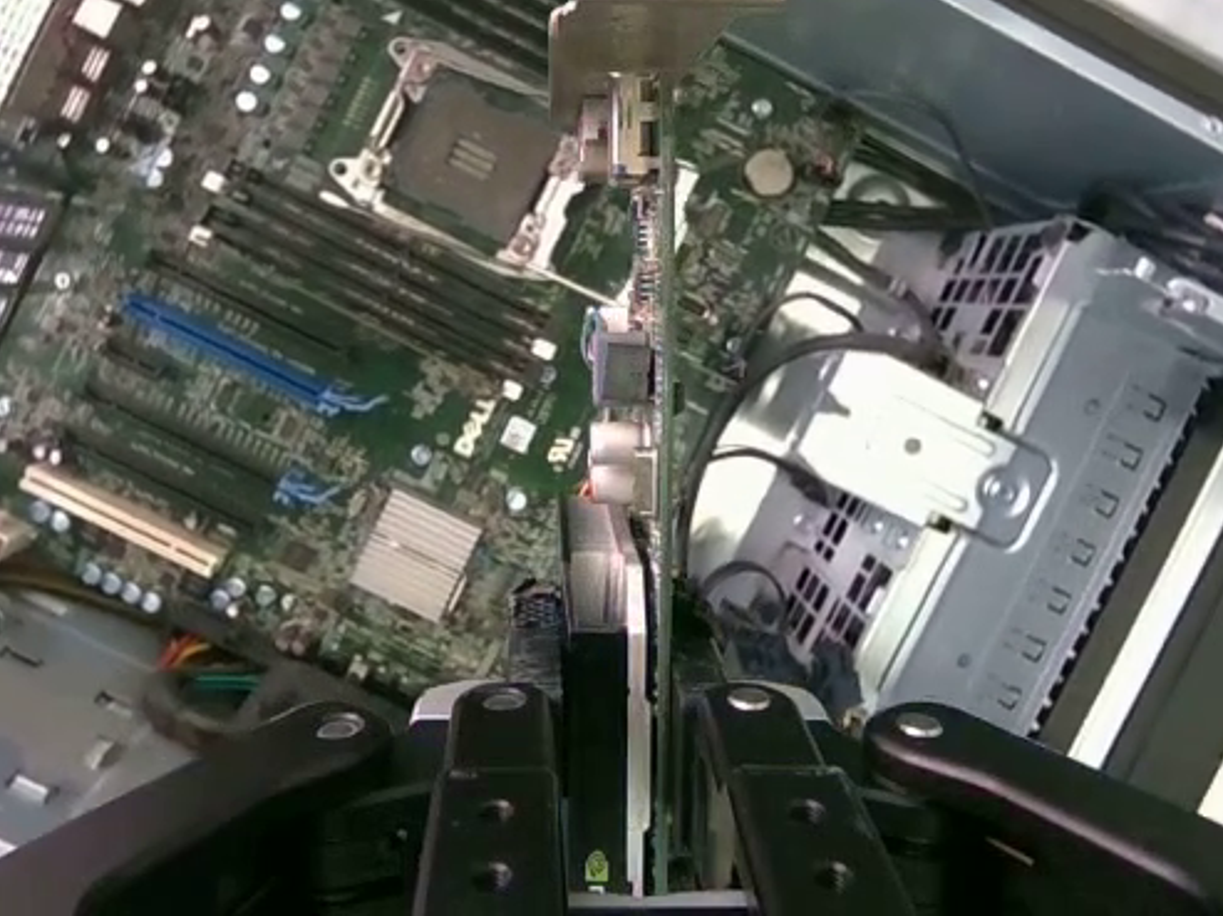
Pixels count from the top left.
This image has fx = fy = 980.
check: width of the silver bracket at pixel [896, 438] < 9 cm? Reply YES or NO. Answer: YES
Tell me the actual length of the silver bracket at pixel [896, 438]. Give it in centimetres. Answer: 8.5 cm
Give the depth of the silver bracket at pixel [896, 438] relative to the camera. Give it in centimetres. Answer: 33.7 cm
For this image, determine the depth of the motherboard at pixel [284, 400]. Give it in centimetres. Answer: 40.8 cm
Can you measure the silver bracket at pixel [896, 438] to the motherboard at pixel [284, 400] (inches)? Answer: 9.6 in
